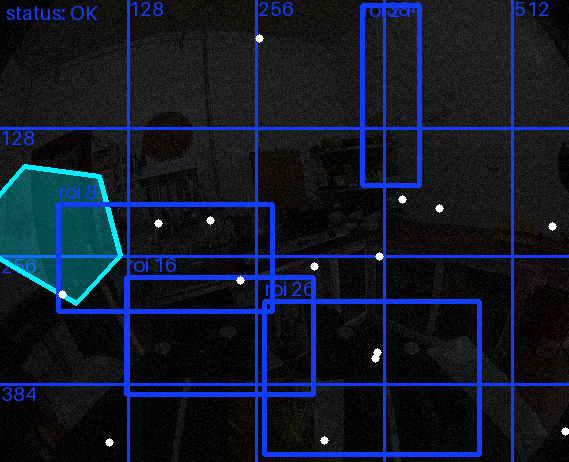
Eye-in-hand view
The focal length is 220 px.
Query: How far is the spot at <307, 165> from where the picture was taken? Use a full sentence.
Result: The camera is separated from the spot at <307, 165> by 1.78 meters.
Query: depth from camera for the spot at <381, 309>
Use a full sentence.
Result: The depth of the spot at <381, 309> is 1.39 meters.
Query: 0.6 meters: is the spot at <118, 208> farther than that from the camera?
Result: Yes.
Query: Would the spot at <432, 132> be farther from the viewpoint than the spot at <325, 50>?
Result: No.
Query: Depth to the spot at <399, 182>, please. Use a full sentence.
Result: By my estimate, the spot at <399, 182> is 1.59 meters from the camera.
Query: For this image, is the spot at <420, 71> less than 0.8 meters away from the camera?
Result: No.
